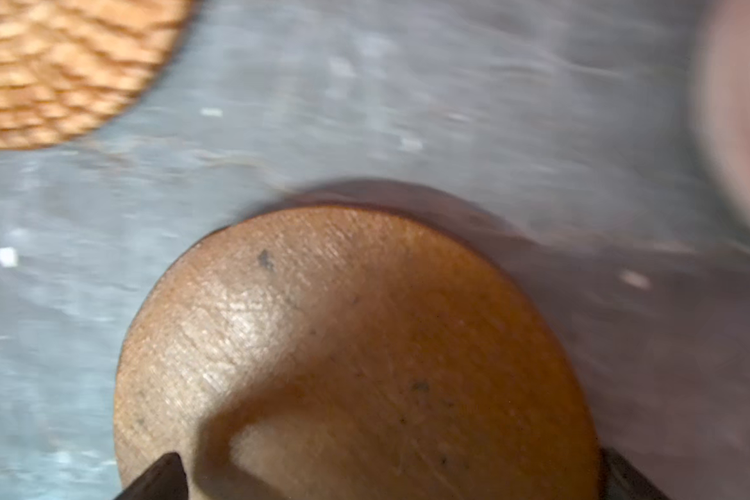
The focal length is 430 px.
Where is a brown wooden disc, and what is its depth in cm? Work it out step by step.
Pixel: (346, 372)
Opposite edges: (114, 418), (590, 418)
Span in the image = 590 - 114 = 476 px
Real span ≈ 10.4 cm
Distance from the camera = focal length * real span / span in the image = 430 * 10.4 / 476 = 9.4 cm
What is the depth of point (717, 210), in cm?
8.4
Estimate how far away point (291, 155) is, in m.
0.097
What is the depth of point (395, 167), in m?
0.094
